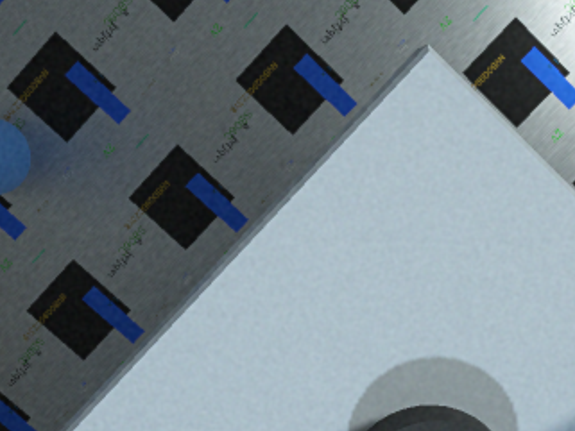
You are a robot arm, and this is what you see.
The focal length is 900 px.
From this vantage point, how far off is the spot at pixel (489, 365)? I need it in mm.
The spot at pixel (489, 365) is at a depth of 355 mm.

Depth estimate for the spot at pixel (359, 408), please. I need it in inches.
From where the picture was taken, the spot at pixel (359, 408) is about 14.0 in away.

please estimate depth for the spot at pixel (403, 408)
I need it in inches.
From where the picture was taken, the spot at pixel (403, 408) is about 14.0 in away.

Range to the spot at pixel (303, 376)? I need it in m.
The spot at pixel (303, 376) sits 0.354 m from the camera.

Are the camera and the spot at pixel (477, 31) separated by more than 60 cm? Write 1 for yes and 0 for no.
1

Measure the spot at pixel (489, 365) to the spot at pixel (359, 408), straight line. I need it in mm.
Between the spot at pixel (489, 365) and the spot at pixel (359, 408), the distance is 55 mm.

